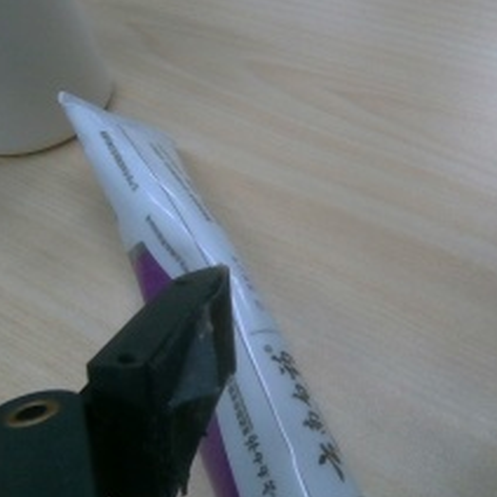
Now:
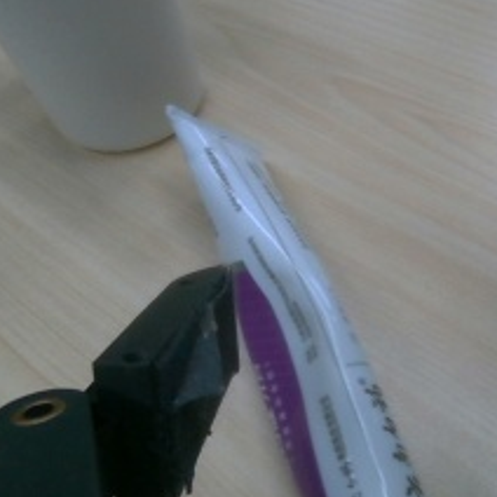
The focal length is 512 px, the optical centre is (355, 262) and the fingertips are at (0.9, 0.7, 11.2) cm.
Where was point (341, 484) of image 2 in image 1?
[246, 459]
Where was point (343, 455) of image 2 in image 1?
[248, 429]
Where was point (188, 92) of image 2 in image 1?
[91, 84]
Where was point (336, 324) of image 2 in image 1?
[241, 295]
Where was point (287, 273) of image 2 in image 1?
[188, 249]
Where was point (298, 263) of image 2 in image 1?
[201, 238]
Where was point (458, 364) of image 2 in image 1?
[386, 329]
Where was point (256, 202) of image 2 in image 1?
[155, 180]
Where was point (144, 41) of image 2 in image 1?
[31, 29]
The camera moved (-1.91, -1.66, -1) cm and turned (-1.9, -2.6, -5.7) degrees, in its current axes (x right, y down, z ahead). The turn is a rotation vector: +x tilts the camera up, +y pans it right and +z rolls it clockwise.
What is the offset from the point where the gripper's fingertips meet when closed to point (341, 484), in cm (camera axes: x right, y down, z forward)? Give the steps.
Same point in image 1: (246, 459)
Lens distortion: small
Without the rotation = (246, 459) rotated by (1.9, 2.6, 5.7) degrees = (253, 428)
Parallax in x = 253 - 341 = -88 px
Pixels from centre = 253 - 355 = -102 px
Depth = (focal length * move right - pixels from centre * move ahead) / parallax = (512 * (-1.91) - (-102) * (-1)) / (-88) = (-977.92 - 102) / (-88) = -1079.92 / (-88) = 12.3 cm
Right of the camera = (x - centre x) * depth / focal length = (341 - 355) * 12.3 / 512 = -0.3 cm
Down from the camera = (y - centre y) * depth / focal length = (484 - 262) * 12.3 / 512 = 5.3 cm
Offset = (right, down, depth) - fingertips = (-0.3, 5.3, 12.3) - (0.9, 0.7, 11.2) = (-1.2, 4.6, 1.1) cm
Would closing now pinch that exact spot? no
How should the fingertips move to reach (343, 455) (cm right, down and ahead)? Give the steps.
Same point in image 1: (248, 429)
Lens distortion: small
Without the rotation = (248, 429) rotated by (1.9, 2.6, 5.7) degrees = (258, 399)
Parallax in x = 258 - 343 = -85 px
Pixels from centre = 258 - 355 = -97 px
Depth = (focal length * move right - pixels from centre * move ahead) / parallax = (512 * (-1.91) - (-97) * (-1)) / (-85) = (-977.92 - 97) / (-85) = -1074.92 / (-85) = 12.6 cm
Right of the camera = (x - centre x) * depth / focal length = (343 - 355) * 12.6 / 512 = -0.3 cm
Down from the camera = (y - centre y) * depth / focal length = (455 - 262) * 12.6 / 512 = 4.7 cm
Offset = (right, down, depth) - fingertips = (-0.3, 4.7, 12.6) - (0.9, 0.7, 11.2) = (-1.2, 4.0, 1.4) cm
Would closing now pinch that exact spot? no
